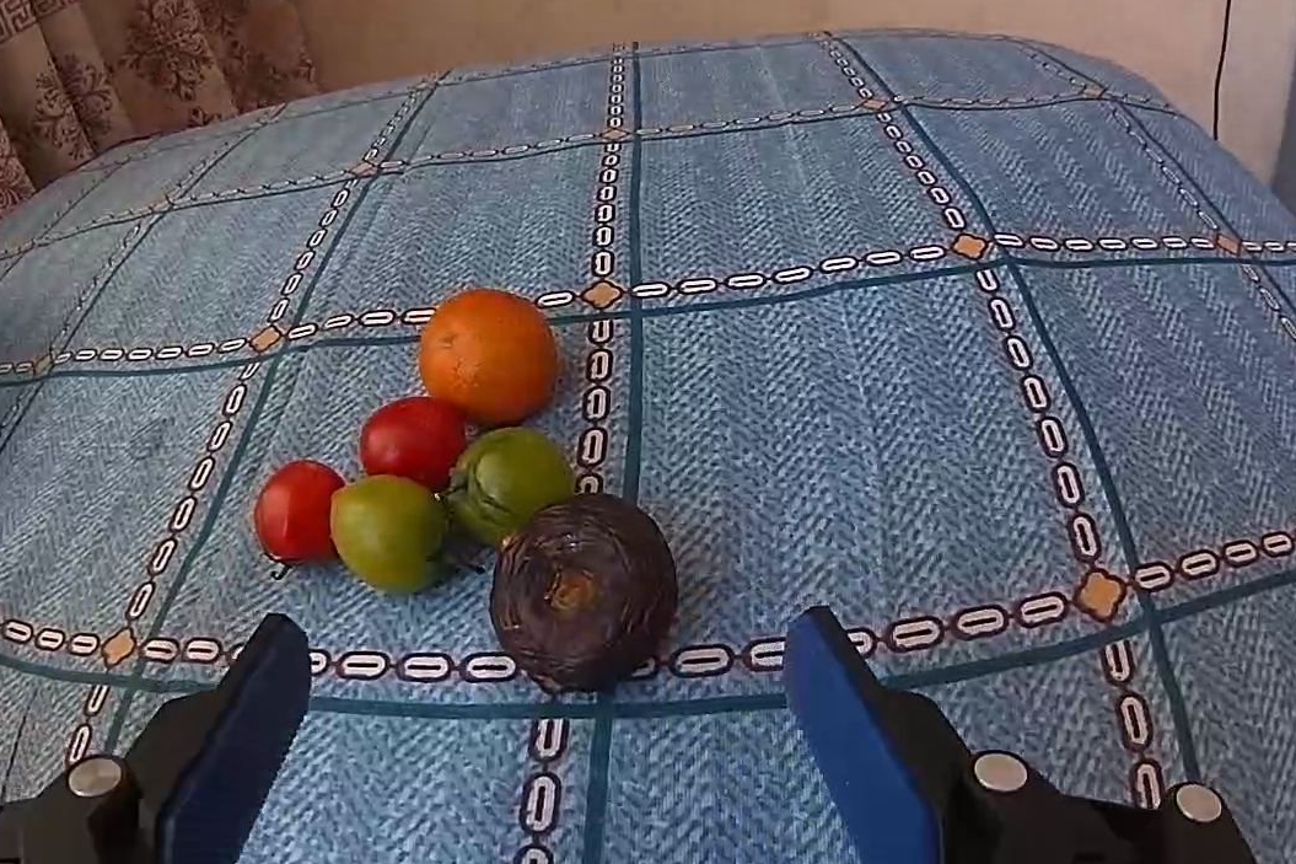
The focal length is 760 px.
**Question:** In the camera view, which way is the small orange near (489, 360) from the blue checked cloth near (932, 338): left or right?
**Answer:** left

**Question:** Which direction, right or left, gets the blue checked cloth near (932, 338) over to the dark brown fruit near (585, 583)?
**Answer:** left

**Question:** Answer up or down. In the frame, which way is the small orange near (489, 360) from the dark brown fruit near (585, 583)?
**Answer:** up

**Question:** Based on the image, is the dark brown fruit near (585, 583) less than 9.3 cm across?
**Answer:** yes

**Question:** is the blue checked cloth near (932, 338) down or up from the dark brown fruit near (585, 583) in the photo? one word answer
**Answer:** up

